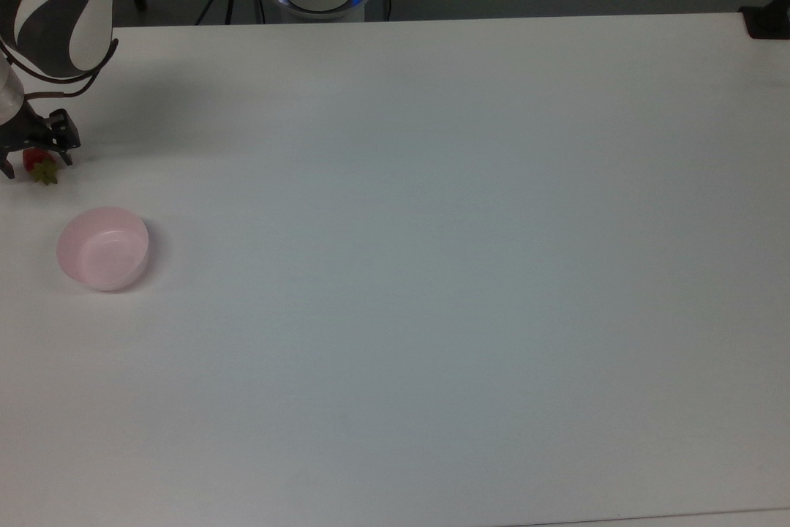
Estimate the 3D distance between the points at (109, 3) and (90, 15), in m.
0.03
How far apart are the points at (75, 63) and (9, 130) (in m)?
0.17
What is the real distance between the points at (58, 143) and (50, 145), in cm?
2.6
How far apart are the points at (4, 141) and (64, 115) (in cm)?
8.7
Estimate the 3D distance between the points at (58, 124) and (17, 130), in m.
0.06
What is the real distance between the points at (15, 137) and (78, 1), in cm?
23.3
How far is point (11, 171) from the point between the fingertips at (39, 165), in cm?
3.8
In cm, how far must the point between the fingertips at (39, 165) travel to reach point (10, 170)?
3.9
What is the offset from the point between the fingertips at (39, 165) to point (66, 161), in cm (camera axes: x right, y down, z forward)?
4.1, -0.5, -0.5
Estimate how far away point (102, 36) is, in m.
0.70
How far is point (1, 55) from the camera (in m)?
0.74
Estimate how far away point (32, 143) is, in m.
0.86
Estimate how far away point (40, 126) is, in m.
0.85
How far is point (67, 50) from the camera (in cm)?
67.8
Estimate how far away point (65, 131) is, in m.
0.87
